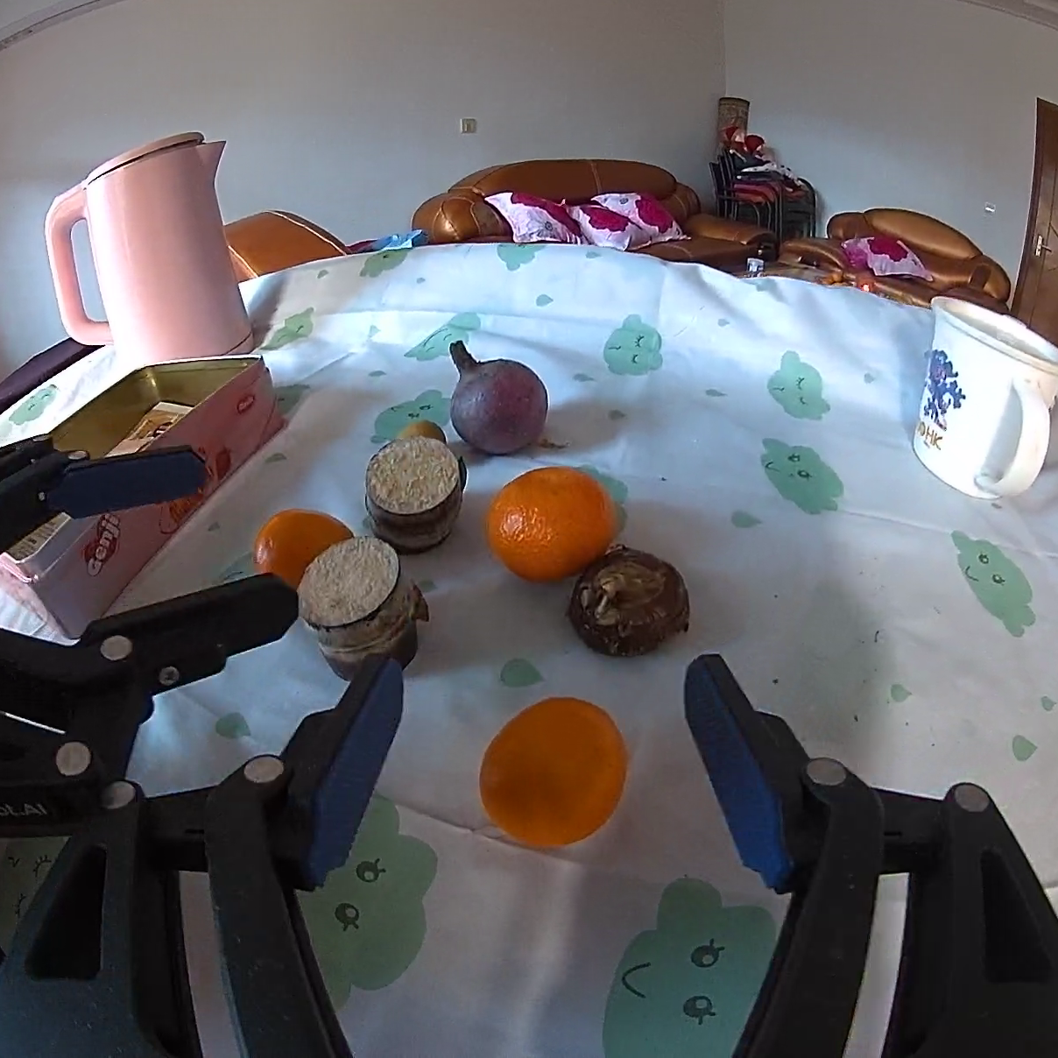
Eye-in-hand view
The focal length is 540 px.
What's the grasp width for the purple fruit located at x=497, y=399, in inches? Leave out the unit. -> 1.8
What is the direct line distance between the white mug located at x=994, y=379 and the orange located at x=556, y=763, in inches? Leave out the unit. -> 11.0
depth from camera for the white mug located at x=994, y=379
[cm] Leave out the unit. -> 19.9
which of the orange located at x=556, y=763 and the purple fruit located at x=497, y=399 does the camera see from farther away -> purple fruit
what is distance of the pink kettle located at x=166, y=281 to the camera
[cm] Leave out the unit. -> 34.2
